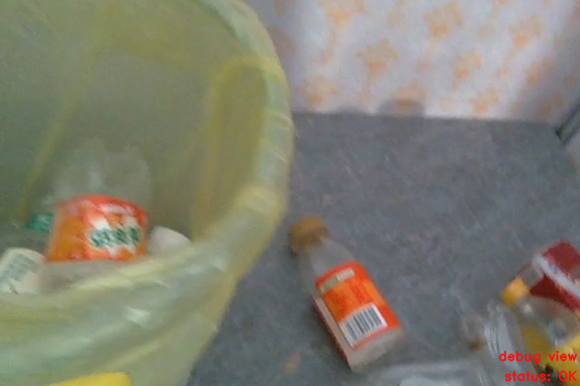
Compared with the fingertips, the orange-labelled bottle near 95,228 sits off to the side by 0.170 metres to the left.
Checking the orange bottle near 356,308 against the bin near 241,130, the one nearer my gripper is the bin.
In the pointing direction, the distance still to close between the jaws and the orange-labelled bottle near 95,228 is 0.190 metres.
